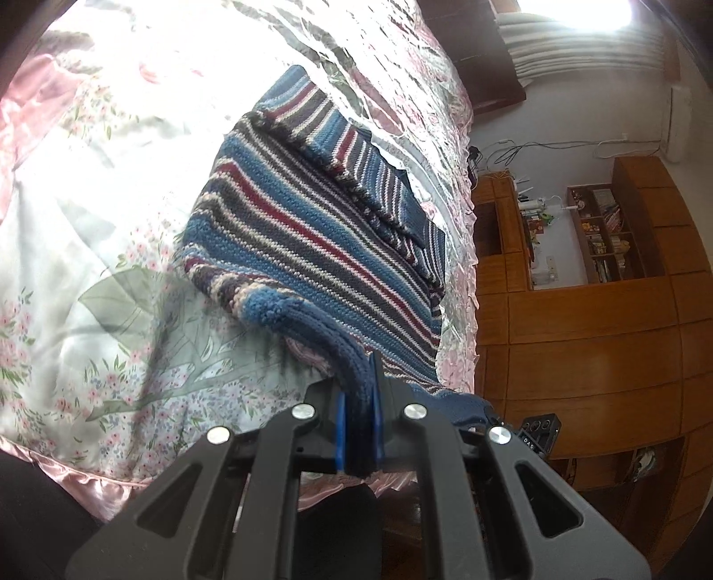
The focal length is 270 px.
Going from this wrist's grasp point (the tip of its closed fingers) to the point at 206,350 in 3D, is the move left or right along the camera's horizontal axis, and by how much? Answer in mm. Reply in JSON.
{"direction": "left", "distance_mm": 117}

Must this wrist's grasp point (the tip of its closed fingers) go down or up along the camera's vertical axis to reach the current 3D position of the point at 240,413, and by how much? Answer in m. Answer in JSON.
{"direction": "down", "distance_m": 0.068}

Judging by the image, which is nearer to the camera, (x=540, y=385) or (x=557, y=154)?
(x=540, y=385)

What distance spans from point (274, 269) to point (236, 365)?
0.095 meters

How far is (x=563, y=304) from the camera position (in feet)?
4.635

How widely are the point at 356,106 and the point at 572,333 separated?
1708 mm

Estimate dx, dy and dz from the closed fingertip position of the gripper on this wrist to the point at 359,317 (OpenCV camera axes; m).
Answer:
(0.001, -0.004, 0.217)

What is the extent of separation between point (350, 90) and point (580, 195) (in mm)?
2683

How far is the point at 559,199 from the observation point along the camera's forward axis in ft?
6.803

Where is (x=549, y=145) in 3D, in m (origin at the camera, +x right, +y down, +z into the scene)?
(1.608, -1.246, 1.638)

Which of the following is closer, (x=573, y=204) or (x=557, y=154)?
(x=557, y=154)

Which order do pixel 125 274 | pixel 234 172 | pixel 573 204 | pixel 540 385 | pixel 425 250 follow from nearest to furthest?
pixel 125 274
pixel 234 172
pixel 425 250
pixel 540 385
pixel 573 204

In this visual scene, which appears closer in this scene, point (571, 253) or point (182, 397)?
point (182, 397)

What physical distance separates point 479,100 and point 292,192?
6.074 ft

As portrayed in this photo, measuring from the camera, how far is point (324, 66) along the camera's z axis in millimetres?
375

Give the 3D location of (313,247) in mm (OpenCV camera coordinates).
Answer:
(-50, -51, 299)

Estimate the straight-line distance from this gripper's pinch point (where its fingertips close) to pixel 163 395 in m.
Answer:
0.149

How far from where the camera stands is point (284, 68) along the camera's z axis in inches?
11.90

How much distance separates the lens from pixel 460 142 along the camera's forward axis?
119.3 centimetres

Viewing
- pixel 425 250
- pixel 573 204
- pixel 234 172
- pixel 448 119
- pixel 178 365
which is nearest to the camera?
pixel 178 365

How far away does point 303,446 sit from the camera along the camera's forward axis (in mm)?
67

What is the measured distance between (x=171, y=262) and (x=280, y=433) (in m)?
0.158

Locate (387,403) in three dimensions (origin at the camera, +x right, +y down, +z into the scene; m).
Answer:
(0.010, 0.036, 0.085)

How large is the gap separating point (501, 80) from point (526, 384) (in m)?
1.968

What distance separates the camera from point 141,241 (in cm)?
14.1

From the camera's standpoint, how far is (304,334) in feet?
0.302

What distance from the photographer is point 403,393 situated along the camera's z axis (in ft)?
0.301
